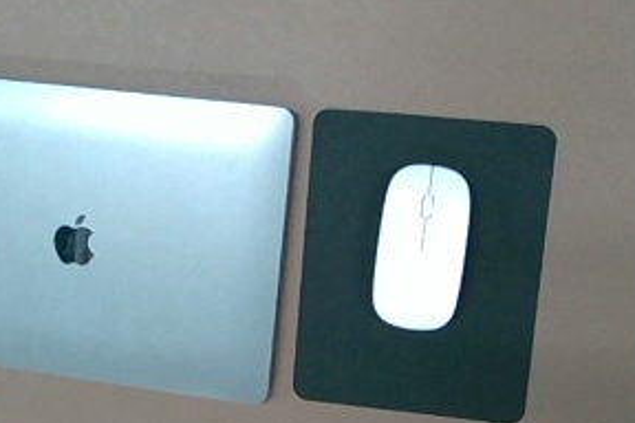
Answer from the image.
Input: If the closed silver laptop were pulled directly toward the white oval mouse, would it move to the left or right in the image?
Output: right
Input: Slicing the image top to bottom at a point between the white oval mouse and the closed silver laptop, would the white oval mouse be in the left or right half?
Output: right
